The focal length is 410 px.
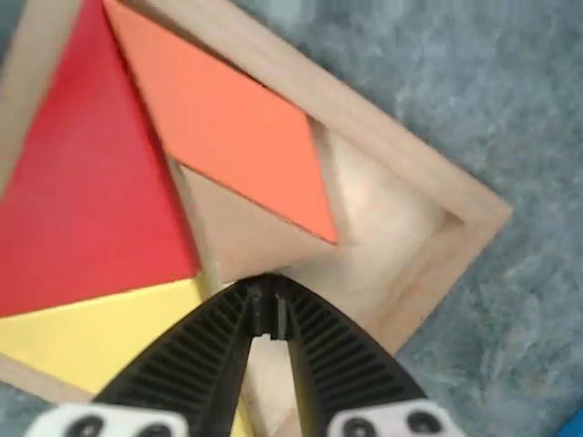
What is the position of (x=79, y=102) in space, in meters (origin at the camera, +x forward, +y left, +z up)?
(0.099, 0.053, 0.028)

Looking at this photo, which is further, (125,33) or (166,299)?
(166,299)

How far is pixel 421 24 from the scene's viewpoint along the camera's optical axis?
103mm

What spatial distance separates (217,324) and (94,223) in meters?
0.043

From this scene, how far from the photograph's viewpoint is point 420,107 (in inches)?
4.33

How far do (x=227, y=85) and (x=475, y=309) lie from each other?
10.1 cm

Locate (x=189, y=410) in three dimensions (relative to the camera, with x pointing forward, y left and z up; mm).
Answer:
(79, 21, -37)

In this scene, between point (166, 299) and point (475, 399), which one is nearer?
point (166, 299)

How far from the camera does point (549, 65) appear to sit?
0.108m

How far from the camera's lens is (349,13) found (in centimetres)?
10.2

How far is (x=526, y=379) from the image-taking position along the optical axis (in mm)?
141

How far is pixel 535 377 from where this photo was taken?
0.141 metres

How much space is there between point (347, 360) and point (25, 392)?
0.113m

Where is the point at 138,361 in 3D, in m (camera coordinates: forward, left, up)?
(0.088, 0.035, -0.030)

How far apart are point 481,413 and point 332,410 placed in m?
0.094

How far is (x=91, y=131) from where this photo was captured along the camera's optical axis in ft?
0.333

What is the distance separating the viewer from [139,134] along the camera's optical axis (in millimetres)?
102

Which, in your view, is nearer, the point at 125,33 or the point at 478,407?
the point at 125,33

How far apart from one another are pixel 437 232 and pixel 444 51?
49 mm

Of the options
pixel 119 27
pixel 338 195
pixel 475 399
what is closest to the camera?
pixel 119 27

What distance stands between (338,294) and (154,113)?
2.87 inches

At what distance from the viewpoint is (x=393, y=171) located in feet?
0.355

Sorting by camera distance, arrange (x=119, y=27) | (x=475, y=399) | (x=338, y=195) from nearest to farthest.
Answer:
(x=119, y=27), (x=338, y=195), (x=475, y=399)
